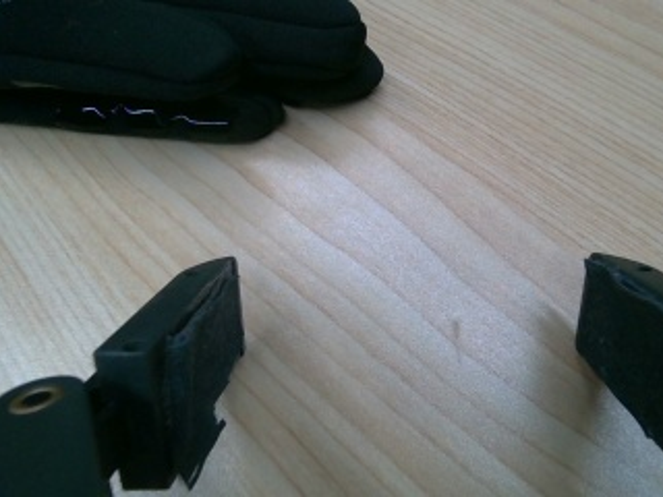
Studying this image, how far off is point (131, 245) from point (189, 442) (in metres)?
0.07

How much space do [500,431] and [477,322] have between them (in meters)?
0.02

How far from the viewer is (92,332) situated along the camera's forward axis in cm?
10.9

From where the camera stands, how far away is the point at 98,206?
0.418 ft

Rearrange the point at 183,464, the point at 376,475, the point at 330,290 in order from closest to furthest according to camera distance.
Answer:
the point at 183,464, the point at 376,475, the point at 330,290

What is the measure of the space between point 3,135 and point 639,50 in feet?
0.68

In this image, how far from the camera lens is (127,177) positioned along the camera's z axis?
13.2cm

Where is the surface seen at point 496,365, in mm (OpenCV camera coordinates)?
(37, 26, 98)

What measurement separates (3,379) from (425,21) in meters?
0.16

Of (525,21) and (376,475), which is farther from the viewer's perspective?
(525,21)

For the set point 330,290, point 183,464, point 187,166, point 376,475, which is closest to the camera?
point 183,464

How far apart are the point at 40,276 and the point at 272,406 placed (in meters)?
0.07

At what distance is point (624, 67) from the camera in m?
0.14

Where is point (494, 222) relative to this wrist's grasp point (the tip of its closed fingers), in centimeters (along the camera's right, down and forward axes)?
(2.5, -1.3, 0.5)

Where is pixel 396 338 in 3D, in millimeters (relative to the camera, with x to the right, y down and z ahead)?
(15, 21, 103)

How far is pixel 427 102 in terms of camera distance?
5.48 inches

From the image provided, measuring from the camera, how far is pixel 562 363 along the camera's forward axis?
0.318 feet

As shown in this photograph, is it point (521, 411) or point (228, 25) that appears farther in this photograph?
point (228, 25)

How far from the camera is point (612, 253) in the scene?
0.11m

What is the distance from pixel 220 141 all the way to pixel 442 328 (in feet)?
0.27

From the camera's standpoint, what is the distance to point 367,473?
90 millimetres

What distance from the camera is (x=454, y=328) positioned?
0.10m

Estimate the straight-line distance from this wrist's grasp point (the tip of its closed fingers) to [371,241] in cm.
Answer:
1.3

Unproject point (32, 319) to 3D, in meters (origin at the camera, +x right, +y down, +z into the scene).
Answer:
(-0.070, 0.017, 0.112)

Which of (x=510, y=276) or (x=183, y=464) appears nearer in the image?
(x=183, y=464)

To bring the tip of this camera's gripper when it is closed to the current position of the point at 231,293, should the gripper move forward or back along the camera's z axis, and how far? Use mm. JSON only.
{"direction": "back", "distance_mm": 26}

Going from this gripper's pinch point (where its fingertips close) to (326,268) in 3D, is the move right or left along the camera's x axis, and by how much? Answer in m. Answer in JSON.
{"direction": "left", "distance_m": 0.020}
